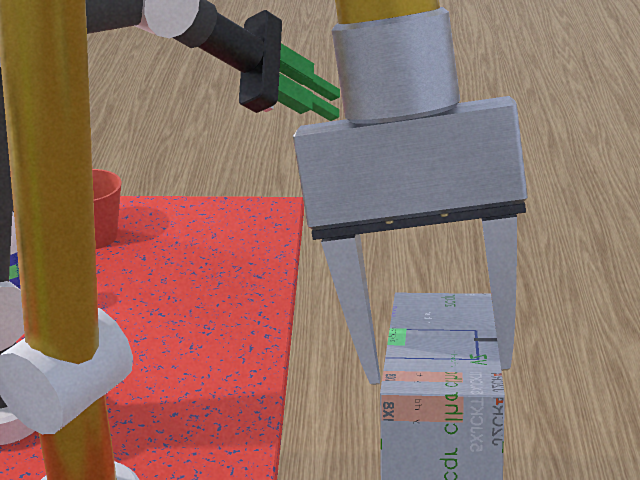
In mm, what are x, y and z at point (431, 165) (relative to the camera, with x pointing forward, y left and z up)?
(683, -67, 45)

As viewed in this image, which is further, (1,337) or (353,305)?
(1,337)

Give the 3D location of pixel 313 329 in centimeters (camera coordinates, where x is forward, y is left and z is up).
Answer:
(290.8, 1.7, -23.0)

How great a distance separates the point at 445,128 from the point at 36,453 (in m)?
0.655

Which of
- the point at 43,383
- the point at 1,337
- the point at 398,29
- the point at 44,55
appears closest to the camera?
the point at 398,29

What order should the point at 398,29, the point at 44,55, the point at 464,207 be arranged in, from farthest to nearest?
1. the point at 44,55
2. the point at 464,207
3. the point at 398,29

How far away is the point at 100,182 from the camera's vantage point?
151.2 cm

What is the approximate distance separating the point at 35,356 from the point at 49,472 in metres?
0.139

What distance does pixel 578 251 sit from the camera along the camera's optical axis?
3220 mm

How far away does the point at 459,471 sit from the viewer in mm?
637

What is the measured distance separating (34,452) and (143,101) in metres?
3.127

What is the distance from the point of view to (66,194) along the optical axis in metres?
0.839

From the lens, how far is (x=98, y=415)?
0.977 m

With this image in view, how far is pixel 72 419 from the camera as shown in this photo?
3.127 feet

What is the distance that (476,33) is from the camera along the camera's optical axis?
15.492 feet

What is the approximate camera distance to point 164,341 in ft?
4.285

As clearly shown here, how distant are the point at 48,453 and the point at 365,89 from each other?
50.3cm

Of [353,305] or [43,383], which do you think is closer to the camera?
[353,305]

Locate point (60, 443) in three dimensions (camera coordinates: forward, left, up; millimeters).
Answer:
(973, 223, -175)

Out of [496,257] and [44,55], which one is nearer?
[496,257]

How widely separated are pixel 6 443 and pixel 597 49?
3817 mm

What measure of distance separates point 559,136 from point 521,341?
1.224 meters

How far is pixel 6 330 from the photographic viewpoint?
110.2 cm
